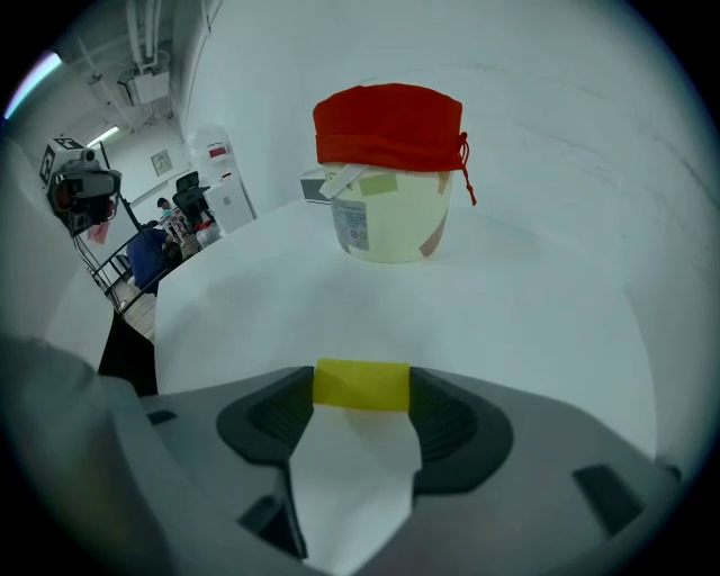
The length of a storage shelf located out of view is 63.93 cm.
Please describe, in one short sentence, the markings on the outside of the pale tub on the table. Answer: The tub has a greyish printed label and several plain coloured patches on its side.
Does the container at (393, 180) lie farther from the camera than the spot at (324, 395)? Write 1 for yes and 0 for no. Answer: 1
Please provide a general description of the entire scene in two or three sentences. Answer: A wide-angle view shows a gripper with a yellow block between its jaws above a white table. On the table stands a pale tub with a red fabric item with a drawstring on top of it. To the left, the background opens into a room with ceiling lights, equipment and people.
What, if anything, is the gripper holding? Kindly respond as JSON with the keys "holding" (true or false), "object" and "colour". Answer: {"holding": true, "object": "block", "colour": "yellow"}
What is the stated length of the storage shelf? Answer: 63.93 cm
